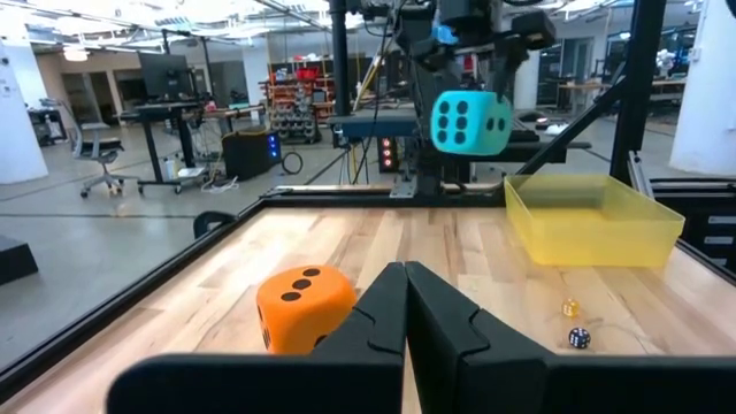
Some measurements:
> If a scanner swept across the photo starting from its left edge, which would it reach first, the teal die at (x=472, y=128) or the orange-red die at (x=305, y=298)?
the orange-red die
> To make 'the teal die at (x=472, y=128) is ___ the camera than the orange-red die at (x=305, y=298)' true, which would you put in the blank, closer to or farther from?
farther from
> Seen from the camera, does reaching the teal die at (x=472, y=128) from its right put the hand between the orange-red die at (x=305, y=298) and the teal die at (x=472, y=128)?
no
> Sorting objects by depth in ascending order, with depth measured from the camera, which comes first, the orange-red die at (x=305, y=298) or the teal die at (x=472, y=128)?
the orange-red die
> Placing a thin print of this photo face down on a lightbox and looking down through the paper, which side would the translucent yellow bin at (x=568, y=207) appear on: right or left?
left
